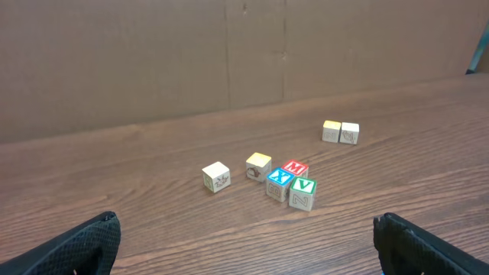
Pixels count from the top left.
the whitish block at 216,171 width across (mm): 42
camera-to-whitish block at 216,171 distance (mm): 362
